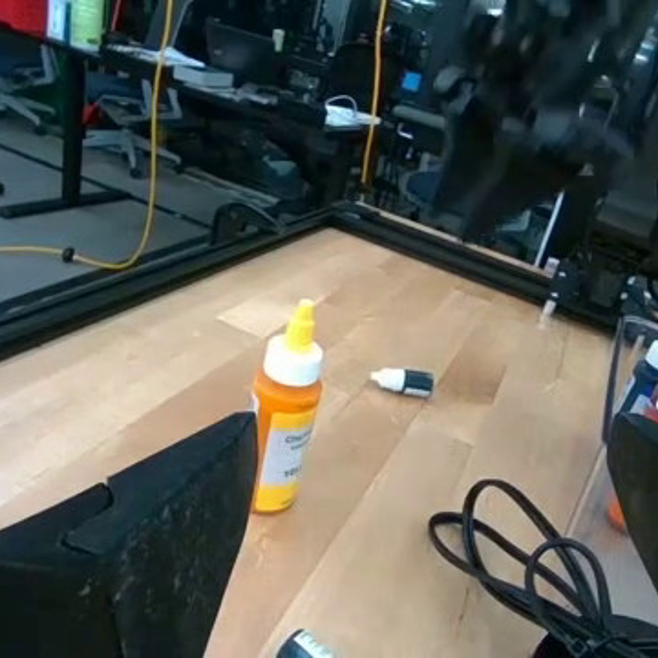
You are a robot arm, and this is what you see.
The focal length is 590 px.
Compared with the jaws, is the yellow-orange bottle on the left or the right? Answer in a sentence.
Pretty sure it's left.
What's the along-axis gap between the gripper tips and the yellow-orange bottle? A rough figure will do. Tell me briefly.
Estimated 169 millimeters.
